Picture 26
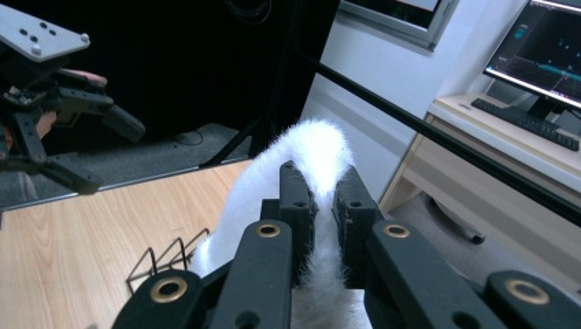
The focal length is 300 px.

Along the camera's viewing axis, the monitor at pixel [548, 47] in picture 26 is 128.9 centimetres out.
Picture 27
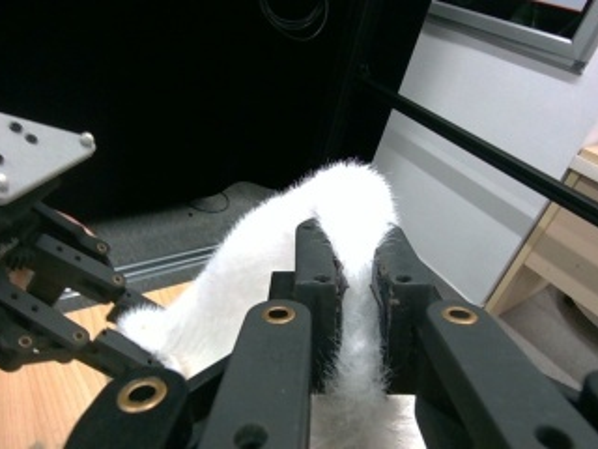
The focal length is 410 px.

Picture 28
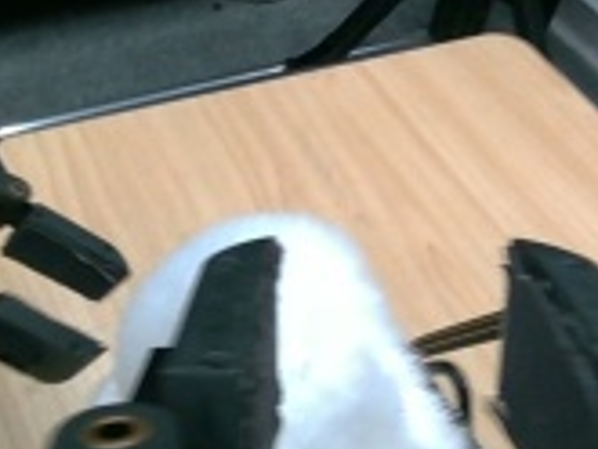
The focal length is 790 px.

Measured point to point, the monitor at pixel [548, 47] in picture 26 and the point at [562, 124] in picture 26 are 39.9 centimetres apart.
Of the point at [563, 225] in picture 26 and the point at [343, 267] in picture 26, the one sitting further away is the point at [563, 225] in picture 26.
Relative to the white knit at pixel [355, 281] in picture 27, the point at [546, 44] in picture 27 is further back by 99.8 centimetres.
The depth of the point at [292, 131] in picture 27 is 171.1 centimetres.
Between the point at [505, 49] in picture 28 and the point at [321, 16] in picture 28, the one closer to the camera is the point at [505, 49] in picture 28.
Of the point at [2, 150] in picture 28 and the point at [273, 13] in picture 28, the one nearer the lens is the point at [2, 150] in picture 28.
